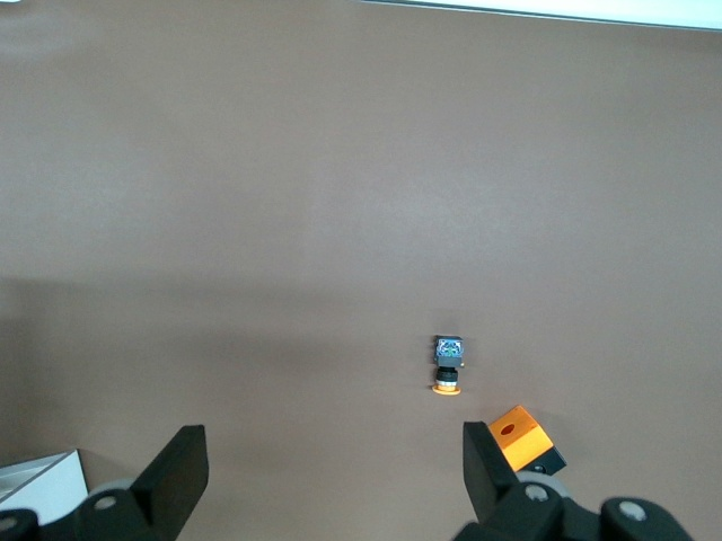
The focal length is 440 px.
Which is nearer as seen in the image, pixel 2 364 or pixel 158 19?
pixel 158 19

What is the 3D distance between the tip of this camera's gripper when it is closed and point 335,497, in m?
0.542

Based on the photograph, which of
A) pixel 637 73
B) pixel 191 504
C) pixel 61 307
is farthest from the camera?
pixel 61 307

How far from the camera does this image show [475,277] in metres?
0.606

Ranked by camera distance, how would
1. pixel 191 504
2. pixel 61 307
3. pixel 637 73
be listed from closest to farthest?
1. pixel 191 504
2. pixel 637 73
3. pixel 61 307

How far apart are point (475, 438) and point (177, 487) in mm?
90

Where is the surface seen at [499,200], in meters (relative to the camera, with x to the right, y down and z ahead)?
(0.186, -0.099, 0.598)

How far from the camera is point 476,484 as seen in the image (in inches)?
5.21

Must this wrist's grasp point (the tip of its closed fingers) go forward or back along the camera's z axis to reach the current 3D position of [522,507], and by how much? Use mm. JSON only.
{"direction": "back", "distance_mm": 65}

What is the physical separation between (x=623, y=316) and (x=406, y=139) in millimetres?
389

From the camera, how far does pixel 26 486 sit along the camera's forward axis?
534 mm

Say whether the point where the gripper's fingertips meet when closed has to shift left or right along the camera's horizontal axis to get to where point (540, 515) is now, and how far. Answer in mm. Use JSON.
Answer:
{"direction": "right", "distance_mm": 50}

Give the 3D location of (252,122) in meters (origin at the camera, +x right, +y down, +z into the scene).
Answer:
(-0.153, -0.206, 0.597)

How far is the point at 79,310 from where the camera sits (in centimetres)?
62.1

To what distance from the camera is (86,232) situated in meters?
0.613

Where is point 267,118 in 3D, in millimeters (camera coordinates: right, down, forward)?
(-131, -211, 597)

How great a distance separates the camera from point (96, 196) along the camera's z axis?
60.9 centimetres

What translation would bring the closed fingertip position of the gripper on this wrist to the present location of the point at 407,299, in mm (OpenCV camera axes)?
(72, -22, 447)

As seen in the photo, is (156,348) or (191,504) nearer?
(191,504)

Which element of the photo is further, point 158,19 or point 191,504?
point 158,19

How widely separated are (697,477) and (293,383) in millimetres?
592

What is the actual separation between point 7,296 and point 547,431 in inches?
31.42

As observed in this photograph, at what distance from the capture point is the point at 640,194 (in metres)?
0.593

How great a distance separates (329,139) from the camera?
0.597 m

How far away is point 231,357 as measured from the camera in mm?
621

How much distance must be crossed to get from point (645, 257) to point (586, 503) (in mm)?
363

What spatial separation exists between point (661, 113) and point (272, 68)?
0.531m
